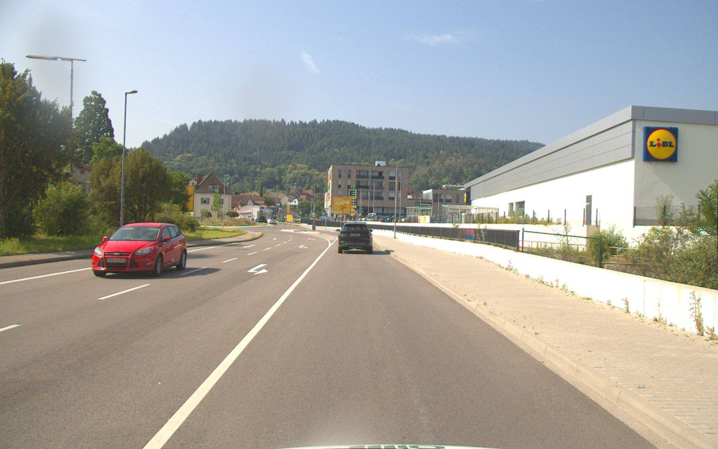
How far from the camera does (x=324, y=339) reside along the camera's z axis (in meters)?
8.28

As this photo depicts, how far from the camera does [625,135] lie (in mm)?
37122

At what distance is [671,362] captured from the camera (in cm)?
660

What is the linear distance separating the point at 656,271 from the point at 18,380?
404 inches

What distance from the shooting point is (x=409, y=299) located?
42.0 feet

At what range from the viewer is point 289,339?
326 inches

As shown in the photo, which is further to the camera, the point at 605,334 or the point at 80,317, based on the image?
the point at 80,317

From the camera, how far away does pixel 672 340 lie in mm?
8033

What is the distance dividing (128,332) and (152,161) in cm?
3480

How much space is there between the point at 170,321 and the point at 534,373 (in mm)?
5710

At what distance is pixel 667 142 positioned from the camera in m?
35.8

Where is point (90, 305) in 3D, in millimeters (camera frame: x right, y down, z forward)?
(-5175, 1515, 11404)

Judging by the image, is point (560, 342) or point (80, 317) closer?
point (560, 342)

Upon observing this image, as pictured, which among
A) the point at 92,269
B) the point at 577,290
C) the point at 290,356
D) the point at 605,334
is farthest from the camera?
the point at 92,269

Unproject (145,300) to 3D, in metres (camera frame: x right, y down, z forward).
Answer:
(-4.43, 1.52, 12.18)

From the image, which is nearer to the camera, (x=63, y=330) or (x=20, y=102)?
(x=63, y=330)

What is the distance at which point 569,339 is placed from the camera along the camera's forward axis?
308 inches

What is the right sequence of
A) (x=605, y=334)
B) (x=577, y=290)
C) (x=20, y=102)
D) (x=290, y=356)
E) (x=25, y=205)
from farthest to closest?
(x=25, y=205) > (x=20, y=102) > (x=577, y=290) > (x=605, y=334) > (x=290, y=356)

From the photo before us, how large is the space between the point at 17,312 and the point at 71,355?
431cm

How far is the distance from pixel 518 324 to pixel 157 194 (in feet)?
129

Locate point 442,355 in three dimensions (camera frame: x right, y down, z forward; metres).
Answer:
(0.94, 1.56, 7.36)

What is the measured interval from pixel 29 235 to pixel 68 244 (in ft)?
6.68

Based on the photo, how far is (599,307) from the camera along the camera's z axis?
11.3 m
